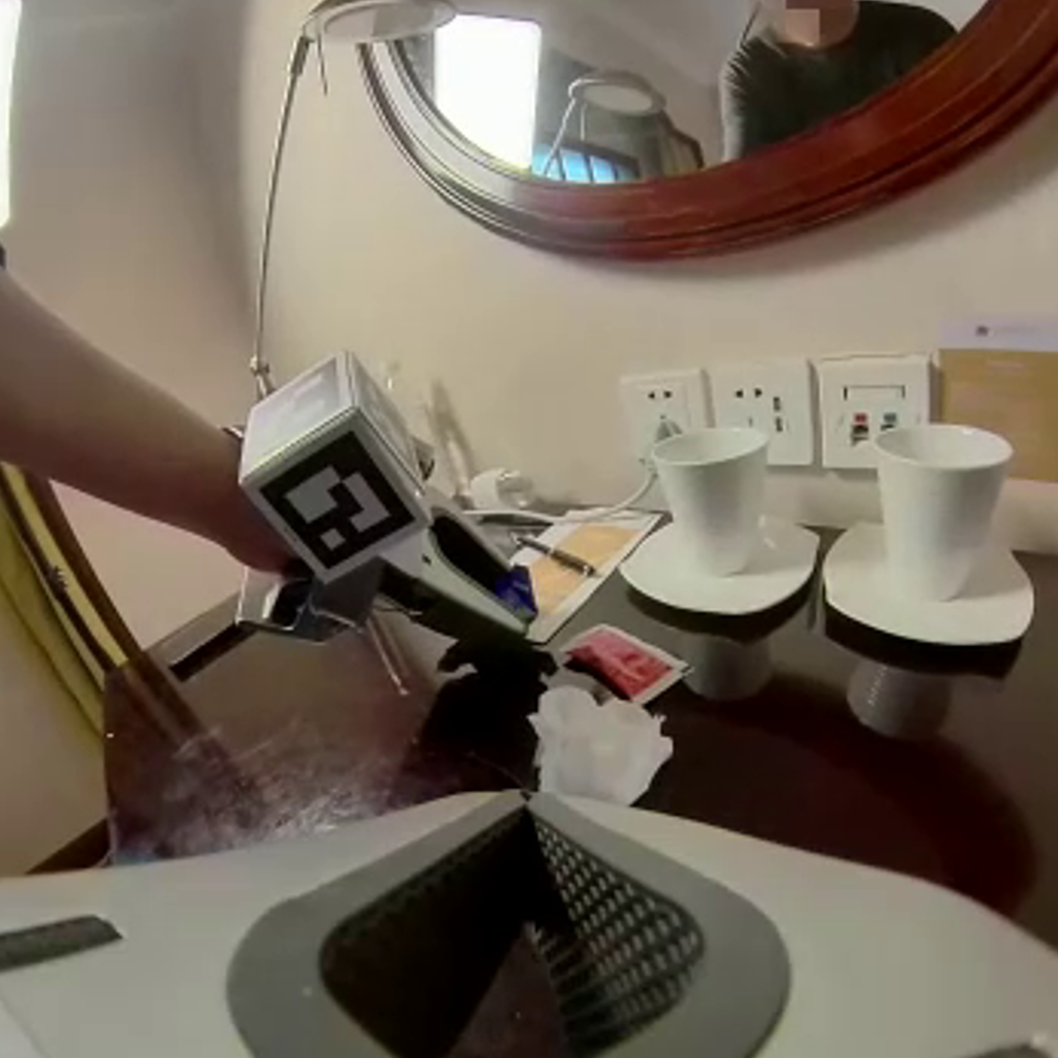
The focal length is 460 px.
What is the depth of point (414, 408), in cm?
69.4
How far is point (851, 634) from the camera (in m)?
0.249
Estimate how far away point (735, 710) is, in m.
0.230
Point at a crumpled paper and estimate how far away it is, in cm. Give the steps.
Position in the image: (597, 744)
Edge pixels: (536, 732), (661, 763)
Span in pixels = √((661 − 536)² + (763 − 732)²) = 129 px
Real span ≈ 6.2 cm
Depth = focal length × real span ÷ span in pixels = 460 × 6.2 ÷ 129 = 22.1 cm
